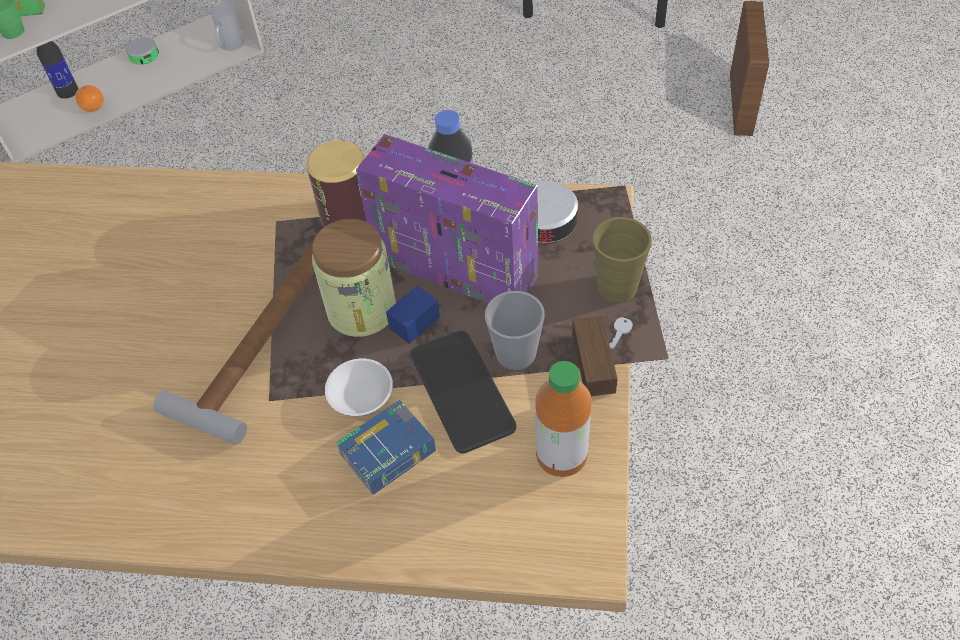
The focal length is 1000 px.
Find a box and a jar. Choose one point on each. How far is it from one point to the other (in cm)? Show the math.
Box: at (386, 446), depth ≈ 110.0 cm
Jar: at (353, 276), depth ≈ 113.3 cm
Difference across the image ≈ 19.2 cm
Depth difference = 113.3 - 110.0 = 3.3 cm
Distance = sqrt(difference across the image^2 + depth difference^2) = sqrt(19.2^2 + 3.3^2) = 19.5 cm
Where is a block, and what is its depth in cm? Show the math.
Location: (413, 314)
Edge pixels: (393, 331), (432, 297)
Apparent size = sqrt((432 - 393)^2 + (331 - 297)^2) = 52 px
True size ≈ 6.3 cm
Depth = focal length * true size / apparent size = 1000 * 6.3 / 52 = 121.2 cm
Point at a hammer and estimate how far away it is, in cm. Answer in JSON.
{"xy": [236, 365], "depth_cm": 118.1}
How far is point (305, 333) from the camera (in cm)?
123.4
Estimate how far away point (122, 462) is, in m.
1.139
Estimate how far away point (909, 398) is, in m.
2.092
